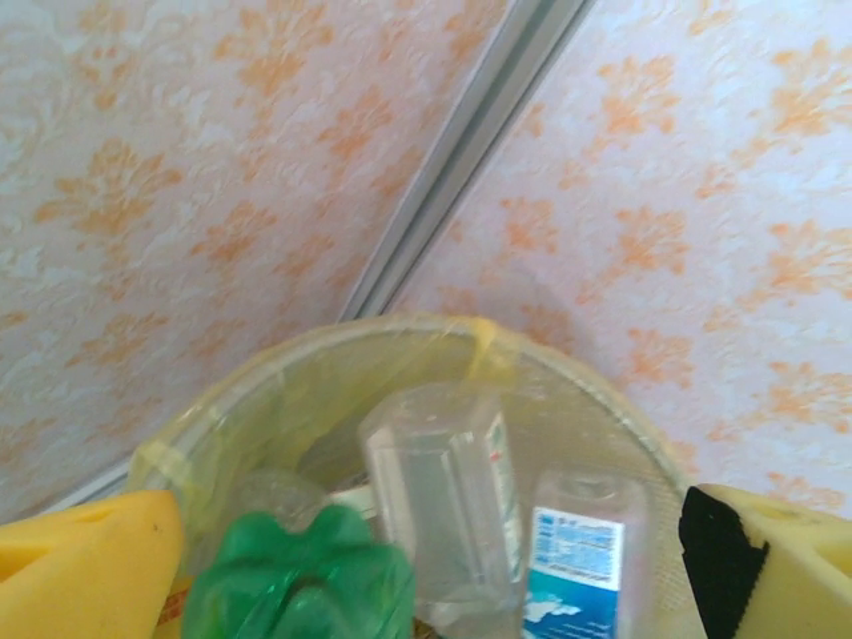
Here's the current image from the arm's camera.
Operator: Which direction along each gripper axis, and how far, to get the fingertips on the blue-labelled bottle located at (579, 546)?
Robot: Right by 6.9 cm, then down by 12.1 cm, then forward by 9.9 cm.
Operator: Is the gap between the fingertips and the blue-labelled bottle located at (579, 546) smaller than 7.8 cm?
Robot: No.
